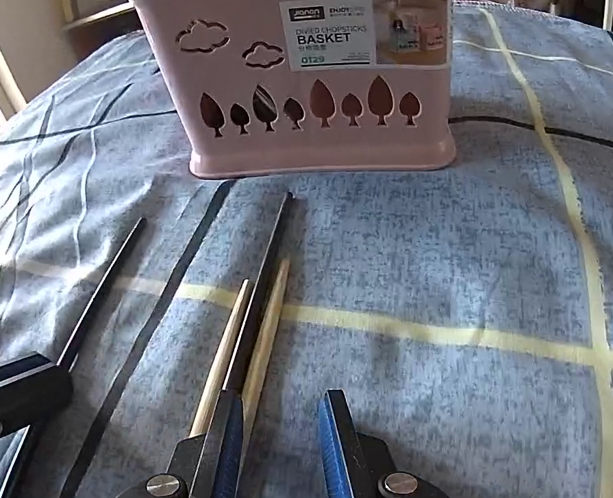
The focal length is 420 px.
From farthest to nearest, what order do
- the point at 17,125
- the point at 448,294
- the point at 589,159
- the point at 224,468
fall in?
the point at 17,125 > the point at 589,159 > the point at 448,294 > the point at 224,468

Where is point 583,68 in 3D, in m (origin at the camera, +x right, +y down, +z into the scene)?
(0.244, -0.167, 0.289)

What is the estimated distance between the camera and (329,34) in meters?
0.167

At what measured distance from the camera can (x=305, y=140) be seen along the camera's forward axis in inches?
8.25

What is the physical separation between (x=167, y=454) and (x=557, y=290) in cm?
15.1

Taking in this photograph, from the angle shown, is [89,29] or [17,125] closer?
[17,125]

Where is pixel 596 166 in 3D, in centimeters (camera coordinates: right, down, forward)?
(15.9, -5.0, 18.9)

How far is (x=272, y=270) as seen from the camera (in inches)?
6.60

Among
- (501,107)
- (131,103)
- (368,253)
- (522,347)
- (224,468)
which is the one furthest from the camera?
(131,103)

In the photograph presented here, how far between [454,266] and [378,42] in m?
0.100

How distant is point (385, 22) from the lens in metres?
0.160

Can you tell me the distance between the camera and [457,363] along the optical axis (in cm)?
12.8

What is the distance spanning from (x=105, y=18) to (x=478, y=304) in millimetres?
1513

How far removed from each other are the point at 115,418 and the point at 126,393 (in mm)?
10

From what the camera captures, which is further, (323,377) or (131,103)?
(131,103)

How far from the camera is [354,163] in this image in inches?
8.28

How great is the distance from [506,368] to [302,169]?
139mm

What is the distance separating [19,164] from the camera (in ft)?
0.978

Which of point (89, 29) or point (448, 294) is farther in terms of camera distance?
point (89, 29)

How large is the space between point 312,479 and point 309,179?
0.457 ft

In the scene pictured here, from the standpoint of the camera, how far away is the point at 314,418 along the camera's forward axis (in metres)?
0.122

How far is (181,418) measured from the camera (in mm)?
127

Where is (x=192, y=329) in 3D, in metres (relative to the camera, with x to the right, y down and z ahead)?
(-0.043, 0.030, 0.152)
